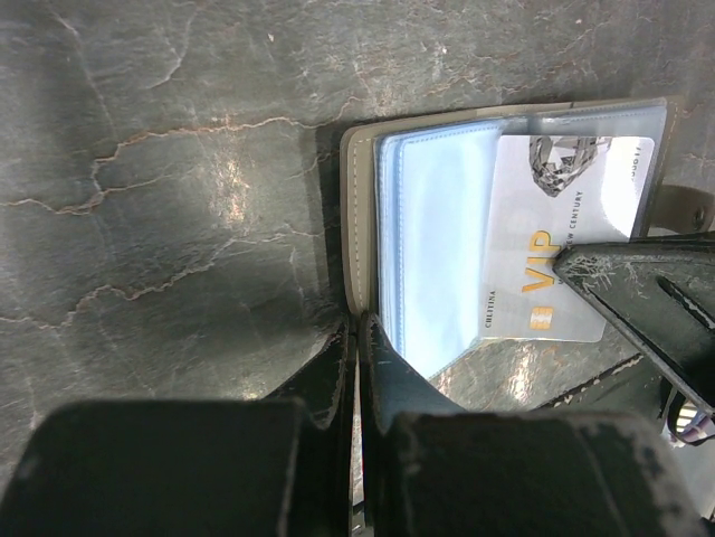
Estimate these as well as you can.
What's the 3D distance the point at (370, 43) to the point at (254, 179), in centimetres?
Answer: My estimate is 5.1 cm.
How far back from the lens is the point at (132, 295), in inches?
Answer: Looks like 4.4 in.
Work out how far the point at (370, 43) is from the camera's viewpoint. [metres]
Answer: It's 0.124 m away.
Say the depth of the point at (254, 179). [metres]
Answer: Its depth is about 0.119 m.
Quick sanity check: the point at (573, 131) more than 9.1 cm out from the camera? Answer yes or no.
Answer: Yes
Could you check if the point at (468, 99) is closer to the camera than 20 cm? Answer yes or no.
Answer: Yes
